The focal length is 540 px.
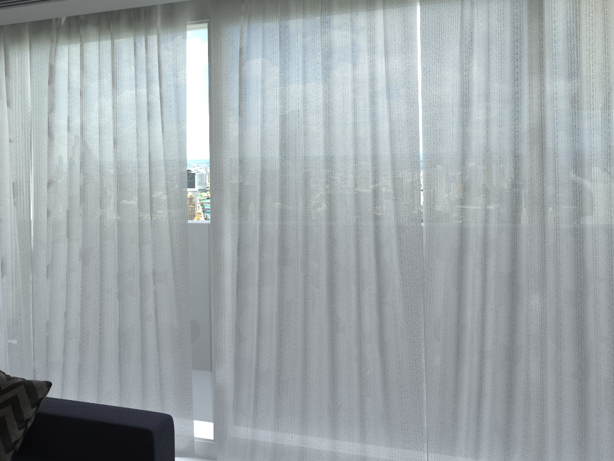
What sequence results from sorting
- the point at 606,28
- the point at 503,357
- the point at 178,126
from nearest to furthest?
the point at 606,28 < the point at 503,357 < the point at 178,126

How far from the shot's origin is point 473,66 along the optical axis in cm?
244

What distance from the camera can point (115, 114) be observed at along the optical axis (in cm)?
309

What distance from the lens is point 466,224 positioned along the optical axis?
8.21ft

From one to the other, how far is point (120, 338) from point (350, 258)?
1.45m

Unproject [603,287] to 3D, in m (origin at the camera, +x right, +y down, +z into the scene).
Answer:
(1.29, 0.24, 2.41)

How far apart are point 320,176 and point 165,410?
5.25 ft

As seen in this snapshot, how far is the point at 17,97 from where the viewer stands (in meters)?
3.38

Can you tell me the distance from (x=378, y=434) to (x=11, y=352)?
2.33m

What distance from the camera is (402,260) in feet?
8.67

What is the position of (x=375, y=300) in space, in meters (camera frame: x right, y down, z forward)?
(0.34, 0.34, 2.70)

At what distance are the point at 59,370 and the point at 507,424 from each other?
102 inches

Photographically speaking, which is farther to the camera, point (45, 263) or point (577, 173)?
point (45, 263)

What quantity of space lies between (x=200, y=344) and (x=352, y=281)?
1039 mm

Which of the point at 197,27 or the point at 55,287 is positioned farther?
the point at 55,287

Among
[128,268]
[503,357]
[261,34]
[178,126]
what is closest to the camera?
[503,357]

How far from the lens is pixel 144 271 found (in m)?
3.17

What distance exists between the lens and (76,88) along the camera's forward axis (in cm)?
324

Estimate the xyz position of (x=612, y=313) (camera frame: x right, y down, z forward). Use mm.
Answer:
(1314, 354, 2383)

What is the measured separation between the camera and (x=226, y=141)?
2880 millimetres

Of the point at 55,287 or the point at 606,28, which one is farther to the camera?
the point at 55,287

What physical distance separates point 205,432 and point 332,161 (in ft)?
5.77

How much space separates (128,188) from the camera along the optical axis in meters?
3.17
